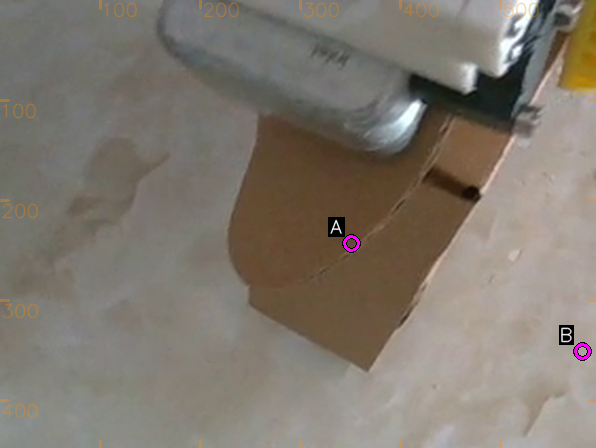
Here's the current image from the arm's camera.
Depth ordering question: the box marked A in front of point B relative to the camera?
Yes.
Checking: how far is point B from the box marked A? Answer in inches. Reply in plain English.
Straight-line distance, point B to the box marked A: 7.1 inches.
